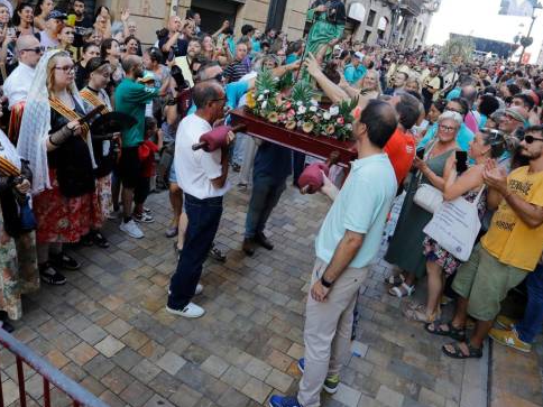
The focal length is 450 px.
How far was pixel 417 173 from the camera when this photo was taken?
5116 millimetres

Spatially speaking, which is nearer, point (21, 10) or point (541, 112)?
point (21, 10)

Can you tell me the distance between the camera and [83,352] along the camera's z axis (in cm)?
350

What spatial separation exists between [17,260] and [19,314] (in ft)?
1.43

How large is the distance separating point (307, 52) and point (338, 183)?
65.8 inches

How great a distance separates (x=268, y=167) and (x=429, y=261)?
6.47ft

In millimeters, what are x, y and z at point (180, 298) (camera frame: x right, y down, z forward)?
(-832, 863, 4064)

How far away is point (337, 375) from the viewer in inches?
140

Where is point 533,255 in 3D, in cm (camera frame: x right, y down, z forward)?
(219, 43, 401)

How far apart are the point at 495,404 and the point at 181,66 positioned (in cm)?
560

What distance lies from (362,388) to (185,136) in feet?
8.24

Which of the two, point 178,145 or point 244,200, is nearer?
point 178,145

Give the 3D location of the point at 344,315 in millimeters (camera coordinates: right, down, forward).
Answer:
(513, 794, 3268)

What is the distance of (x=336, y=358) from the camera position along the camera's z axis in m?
3.50

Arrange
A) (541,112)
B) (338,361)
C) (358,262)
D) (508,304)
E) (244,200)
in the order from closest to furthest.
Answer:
(358,262), (338,361), (508,304), (244,200), (541,112)

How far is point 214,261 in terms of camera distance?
5.18 metres

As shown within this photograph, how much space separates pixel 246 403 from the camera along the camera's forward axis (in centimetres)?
336

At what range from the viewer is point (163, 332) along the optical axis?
3888mm

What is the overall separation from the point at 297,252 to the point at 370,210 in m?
3.05

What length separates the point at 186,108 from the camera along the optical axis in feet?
20.6

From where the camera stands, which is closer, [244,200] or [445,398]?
[445,398]

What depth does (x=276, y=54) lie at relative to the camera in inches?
438

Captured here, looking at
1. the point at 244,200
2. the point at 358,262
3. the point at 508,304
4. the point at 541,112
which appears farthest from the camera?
the point at 541,112
